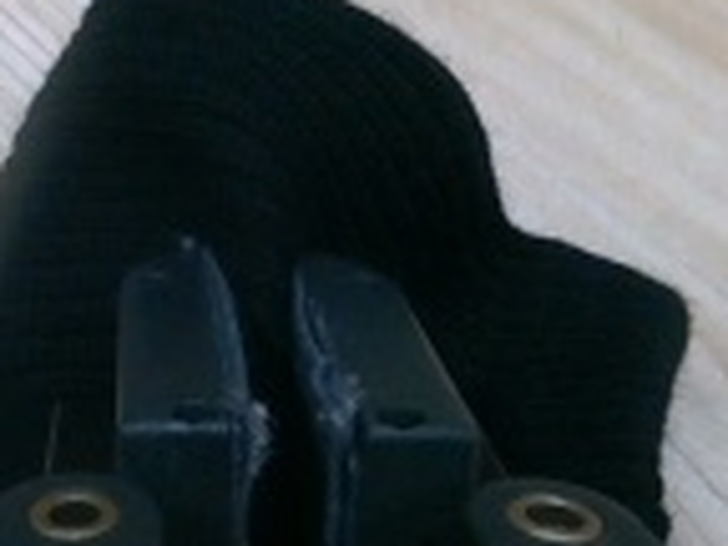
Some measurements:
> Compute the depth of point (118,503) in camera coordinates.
0.070 metres
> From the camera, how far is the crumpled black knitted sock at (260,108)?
0.107 metres
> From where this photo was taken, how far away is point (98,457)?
0.087 metres
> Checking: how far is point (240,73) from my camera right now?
0.109 metres
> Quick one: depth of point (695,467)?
0.156 metres
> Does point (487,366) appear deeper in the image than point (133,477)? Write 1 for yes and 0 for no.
1
